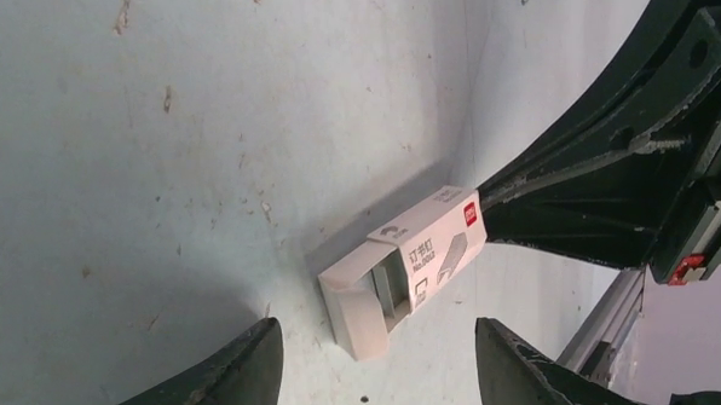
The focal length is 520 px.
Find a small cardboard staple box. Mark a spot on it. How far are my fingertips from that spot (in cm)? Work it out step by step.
Where the fingertips would meet: at (377, 329), depth ≈ 14.9 cm
Small cardboard staple box: at (388, 277), depth ≈ 17.3 cm
Ahead = object depth − fingertip depth = 17.3 − 14.9 = 2.4 cm
Right of the fingertips ≈ 0.4 cm
Down from the fingertips ≈ -1.5 cm
Total distance = √(ahead² + right² + down²) = √(2.4² + 0.4² + (-1.5)²) = 2.9 cm
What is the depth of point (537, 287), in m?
0.345
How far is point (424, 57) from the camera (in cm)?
20.0
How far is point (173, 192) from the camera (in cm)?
12.1
